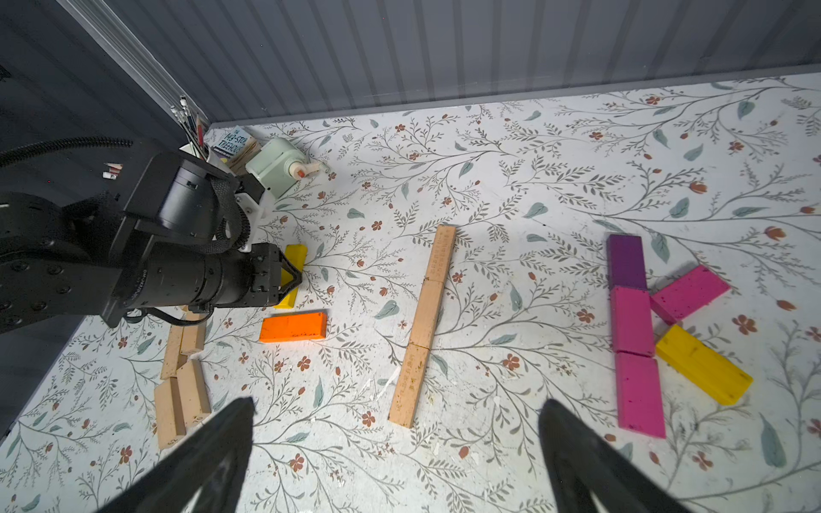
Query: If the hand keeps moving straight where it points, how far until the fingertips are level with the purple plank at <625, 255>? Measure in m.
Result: 0.22
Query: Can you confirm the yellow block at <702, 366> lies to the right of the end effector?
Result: Yes.
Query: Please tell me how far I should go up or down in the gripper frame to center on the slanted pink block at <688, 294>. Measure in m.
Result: down by 0.07
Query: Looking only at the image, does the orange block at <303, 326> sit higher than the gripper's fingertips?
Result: Yes.
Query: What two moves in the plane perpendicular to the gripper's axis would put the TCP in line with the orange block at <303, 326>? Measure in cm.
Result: left by 12, then down by 16
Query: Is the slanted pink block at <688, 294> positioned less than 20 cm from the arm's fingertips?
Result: No.
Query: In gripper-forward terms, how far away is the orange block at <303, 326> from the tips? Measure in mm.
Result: 229
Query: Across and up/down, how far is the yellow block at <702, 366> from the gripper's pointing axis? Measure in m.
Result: right by 0.27, then down by 0.11
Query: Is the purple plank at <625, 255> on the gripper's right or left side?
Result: right
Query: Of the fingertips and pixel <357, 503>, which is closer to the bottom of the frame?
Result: Pixel <357, 503>.
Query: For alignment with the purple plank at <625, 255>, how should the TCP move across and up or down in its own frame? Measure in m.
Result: right by 0.24, then down by 0.05
